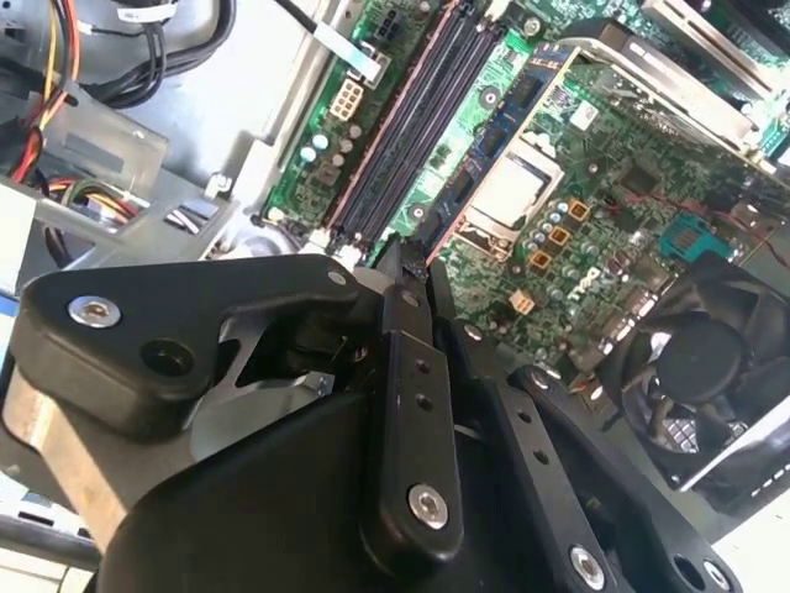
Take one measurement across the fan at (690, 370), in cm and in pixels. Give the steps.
Physical size ≈ 9.2 cm
Endpoints: (628, 423), (780, 296)
Size in pixels = √((780 - 628)² + (423 - 296)²) = 198 px
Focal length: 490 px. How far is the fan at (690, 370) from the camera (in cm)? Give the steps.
Depth = focal length × physical size / size in pixels = 490 × 9.2 / 198 = 22.8 cm
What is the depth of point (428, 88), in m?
0.257
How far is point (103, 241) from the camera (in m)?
0.197
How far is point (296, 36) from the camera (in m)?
0.264
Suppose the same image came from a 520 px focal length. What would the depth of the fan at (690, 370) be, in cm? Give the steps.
Depth = focal length × physical size / size in pixels = 520 × 9.2 / 198 = 24.2 cm
